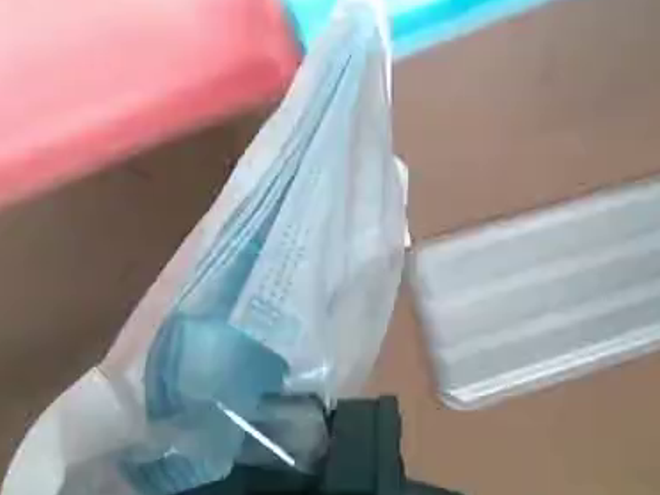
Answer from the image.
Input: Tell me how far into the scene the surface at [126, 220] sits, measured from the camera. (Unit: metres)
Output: approximately 0.478 m
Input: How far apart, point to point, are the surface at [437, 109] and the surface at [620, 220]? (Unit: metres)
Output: approximately 0.176 m
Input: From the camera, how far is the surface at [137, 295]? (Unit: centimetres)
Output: approximately 49.8 cm
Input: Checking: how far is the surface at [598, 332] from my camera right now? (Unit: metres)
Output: approximately 0.558 m
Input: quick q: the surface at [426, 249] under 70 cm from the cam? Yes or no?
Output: yes
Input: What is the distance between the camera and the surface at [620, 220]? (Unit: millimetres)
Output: approximately 522 mm
